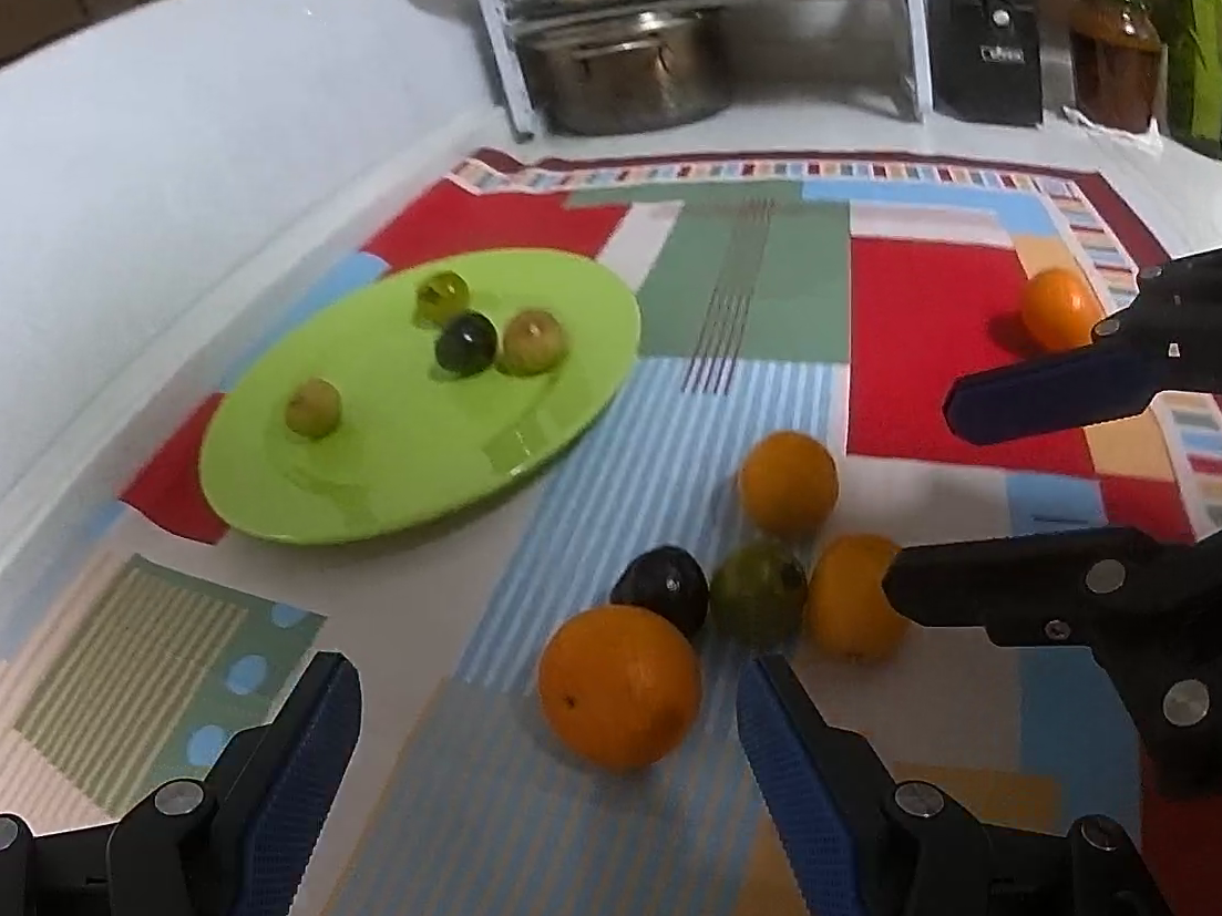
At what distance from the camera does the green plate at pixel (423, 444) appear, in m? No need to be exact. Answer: Around 0.28 m.
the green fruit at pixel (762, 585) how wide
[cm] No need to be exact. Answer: About 3 cm, judging by the image.
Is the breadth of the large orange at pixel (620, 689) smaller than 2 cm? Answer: No
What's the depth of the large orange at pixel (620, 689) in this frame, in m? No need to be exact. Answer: 0.15 m or so.
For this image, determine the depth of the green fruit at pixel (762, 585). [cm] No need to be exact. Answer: 17 cm from the camera.
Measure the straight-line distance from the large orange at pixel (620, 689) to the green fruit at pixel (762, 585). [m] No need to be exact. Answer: Straight line: 0.05 m.
